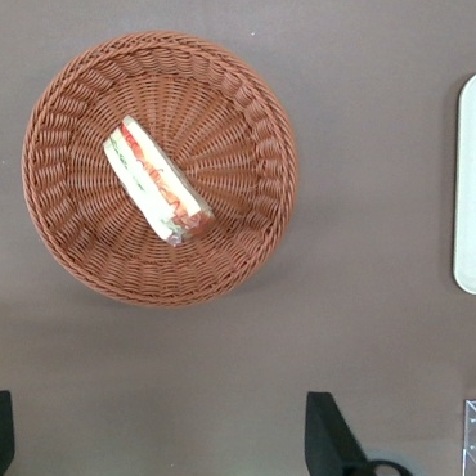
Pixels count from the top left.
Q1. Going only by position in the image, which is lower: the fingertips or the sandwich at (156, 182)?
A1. the fingertips

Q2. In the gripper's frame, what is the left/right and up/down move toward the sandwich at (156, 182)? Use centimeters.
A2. 2.9 centimeters to the left; 5.3 centimeters up

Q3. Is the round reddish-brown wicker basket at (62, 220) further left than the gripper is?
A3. yes

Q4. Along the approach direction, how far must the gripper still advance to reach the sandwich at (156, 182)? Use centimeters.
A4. 34.0 centimeters

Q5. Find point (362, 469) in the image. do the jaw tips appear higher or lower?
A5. higher

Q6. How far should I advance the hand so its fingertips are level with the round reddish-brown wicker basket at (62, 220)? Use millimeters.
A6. 408 millimeters

